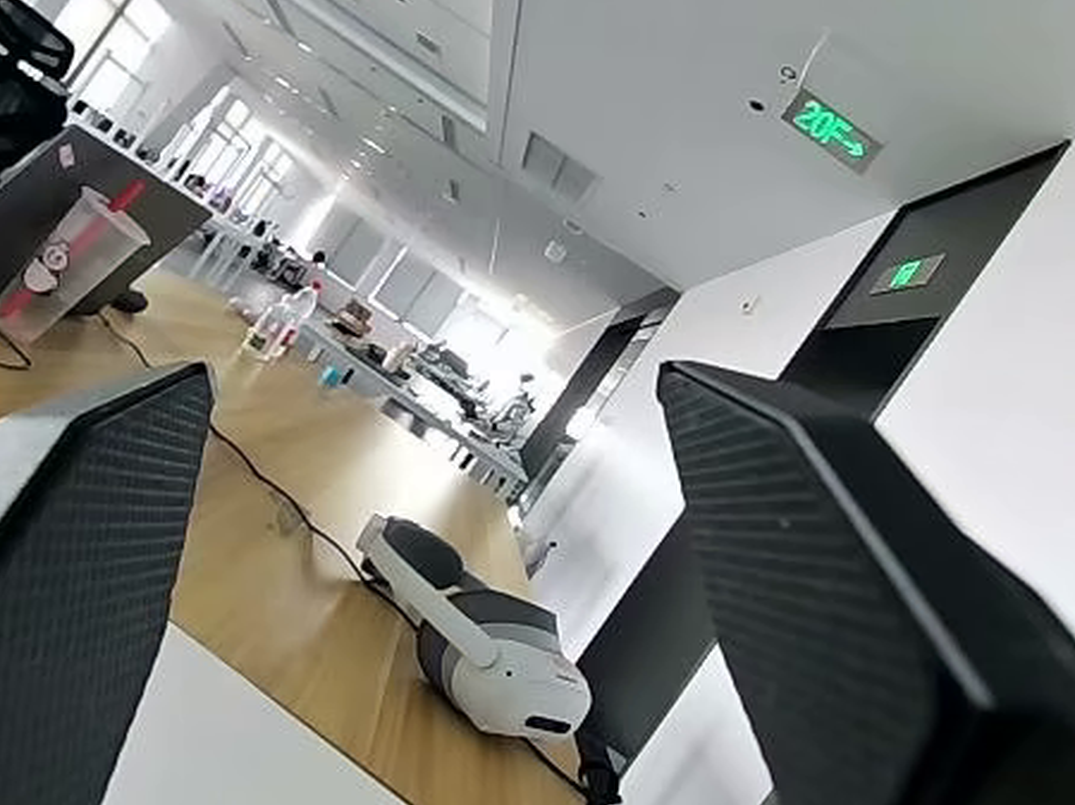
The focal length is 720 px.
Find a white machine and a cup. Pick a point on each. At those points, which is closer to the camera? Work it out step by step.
White machine: pixel (490, 653), depth ≈ 62.0 cm
Cup: pixel (94, 240), depth ≈ 78.6 cm
Compare the depths: 62.0 < 78.6
Closer: white machine
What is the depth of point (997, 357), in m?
1.775
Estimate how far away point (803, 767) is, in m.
0.069
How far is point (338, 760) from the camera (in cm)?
47.2
